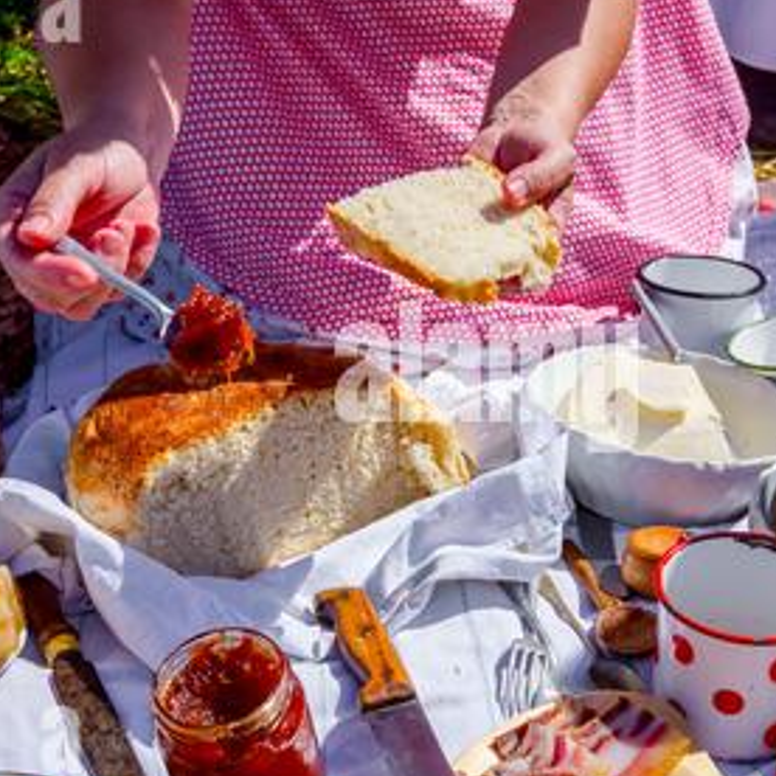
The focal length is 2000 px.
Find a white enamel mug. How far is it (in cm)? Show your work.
Pixel: (743, 639)
Edges: (740, 532), (743, 760)
Span in the image = √((743 − 740)² + (760 − 532)²) = 228 px
Real span ≈ 12.0 cm
Depth = focal length × real span / span in the image = 2000 × 12.0 / 228 = 105.3 cm
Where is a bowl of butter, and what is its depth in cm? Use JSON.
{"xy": [664, 431], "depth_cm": 120.8}
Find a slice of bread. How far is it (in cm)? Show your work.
Pixel: (451, 231)
Edges: (327, 209), (560, 254)
Span in the image = √((560 − 327)² + (254 − 209)²) = 237 px
Real span ≈ 14.2 cm
Depth = focal length × real span / span in the image = 2000 × 14.2 / 237 = 119.8 cm
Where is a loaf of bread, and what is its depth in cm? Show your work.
Pixel: (257, 459)
Edges: (66, 479), (456, 440)
Span in the image = √((456 − 66)² + (479 − 440)²) = 392 px
Real span ≈ 22.9 cm
Depth = focal length × real span / span in the image = 2000 × 22.9 / 392 = 116.8 cm
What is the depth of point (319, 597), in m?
1.13
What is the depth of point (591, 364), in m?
1.27
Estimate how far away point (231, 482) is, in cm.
115.0
